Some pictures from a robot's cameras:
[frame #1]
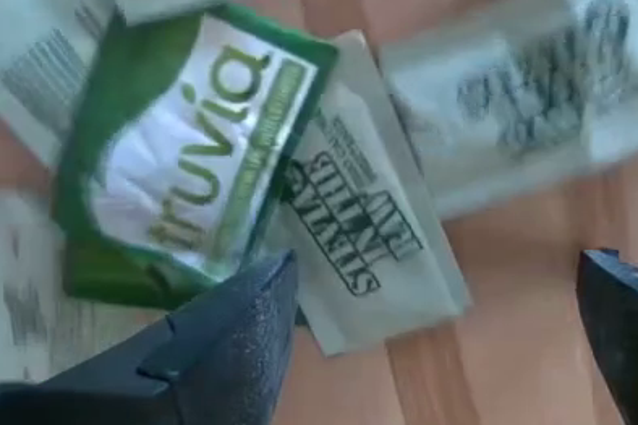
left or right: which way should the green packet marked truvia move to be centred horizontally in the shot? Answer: right
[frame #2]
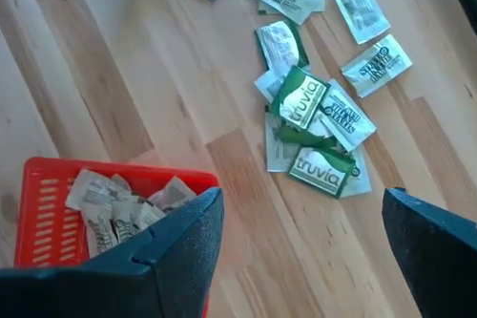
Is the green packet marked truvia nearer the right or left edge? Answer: right
